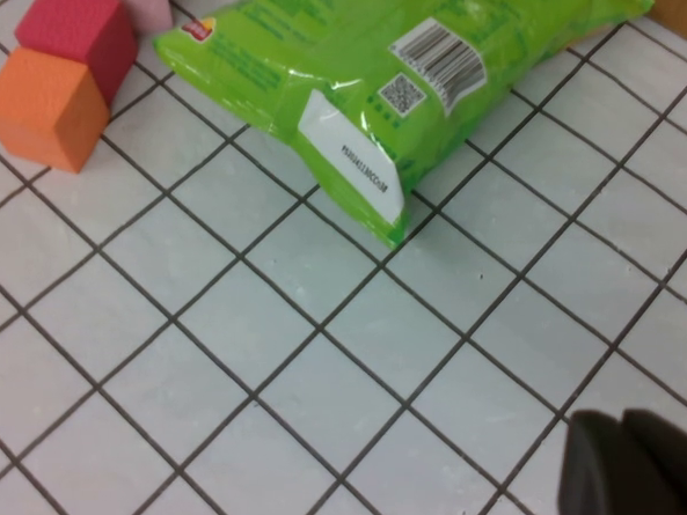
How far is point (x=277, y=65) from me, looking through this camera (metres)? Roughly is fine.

I'd estimate 0.27 metres.

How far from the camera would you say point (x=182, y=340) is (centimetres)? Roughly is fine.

28 centimetres or so.

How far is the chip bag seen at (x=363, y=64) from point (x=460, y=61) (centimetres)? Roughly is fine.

Approximately 4 centimetres.

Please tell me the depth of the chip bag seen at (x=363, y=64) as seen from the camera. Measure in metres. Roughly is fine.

I'd say 0.27 metres.

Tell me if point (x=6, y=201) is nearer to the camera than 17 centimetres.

nope

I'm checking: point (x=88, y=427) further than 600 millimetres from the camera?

nope

